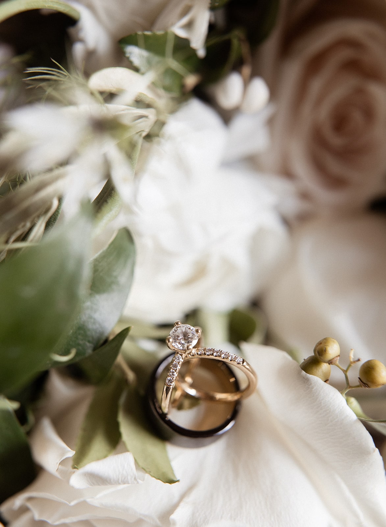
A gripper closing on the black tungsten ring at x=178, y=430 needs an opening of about 2.1 cm.
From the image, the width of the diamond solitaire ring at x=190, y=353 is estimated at 1.9 cm.
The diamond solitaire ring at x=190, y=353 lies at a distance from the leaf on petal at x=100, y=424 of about 2.7 cm.
